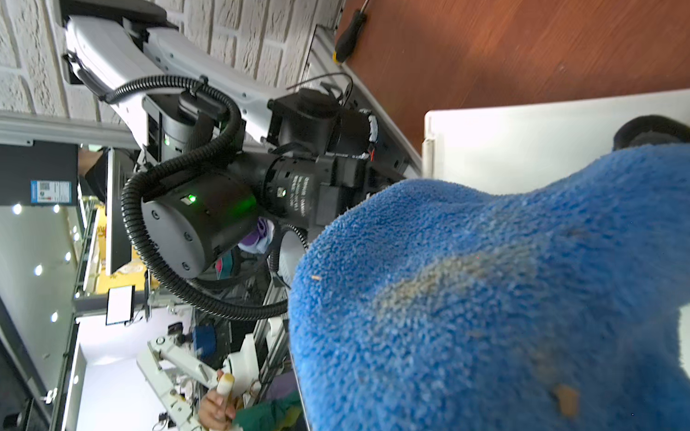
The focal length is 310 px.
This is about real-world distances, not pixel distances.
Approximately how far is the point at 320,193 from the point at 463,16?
0.25 metres

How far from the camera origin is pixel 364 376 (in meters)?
0.07

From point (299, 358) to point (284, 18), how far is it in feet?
2.35

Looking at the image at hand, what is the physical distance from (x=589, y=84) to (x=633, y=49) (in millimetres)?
29

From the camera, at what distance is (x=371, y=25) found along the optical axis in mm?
474

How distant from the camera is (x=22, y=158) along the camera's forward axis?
72.2cm

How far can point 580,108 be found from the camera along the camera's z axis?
0.730 feet

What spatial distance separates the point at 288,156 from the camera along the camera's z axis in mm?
273

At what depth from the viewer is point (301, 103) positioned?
0.40 meters

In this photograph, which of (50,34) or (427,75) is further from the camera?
(50,34)

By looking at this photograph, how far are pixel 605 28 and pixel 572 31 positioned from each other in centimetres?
2.4

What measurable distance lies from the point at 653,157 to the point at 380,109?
404 mm

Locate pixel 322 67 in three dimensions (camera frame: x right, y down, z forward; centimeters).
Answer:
(-4.4, -28.0, 63.0)

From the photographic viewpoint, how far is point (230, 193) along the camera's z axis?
0.25 meters

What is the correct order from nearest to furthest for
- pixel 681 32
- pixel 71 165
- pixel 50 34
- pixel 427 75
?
1. pixel 681 32
2. pixel 427 75
3. pixel 50 34
4. pixel 71 165

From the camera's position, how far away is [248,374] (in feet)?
3.26

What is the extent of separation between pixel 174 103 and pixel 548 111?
1.102 ft

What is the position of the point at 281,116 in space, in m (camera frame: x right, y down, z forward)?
(-0.079, -0.117, 0.397)

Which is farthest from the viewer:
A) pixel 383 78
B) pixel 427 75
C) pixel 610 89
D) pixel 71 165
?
pixel 71 165

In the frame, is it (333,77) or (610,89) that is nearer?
(610,89)

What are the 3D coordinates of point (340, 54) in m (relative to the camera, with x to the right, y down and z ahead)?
(-0.007, -0.254, 0.524)

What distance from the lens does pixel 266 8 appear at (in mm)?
627

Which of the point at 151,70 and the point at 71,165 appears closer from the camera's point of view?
the point at 151,70
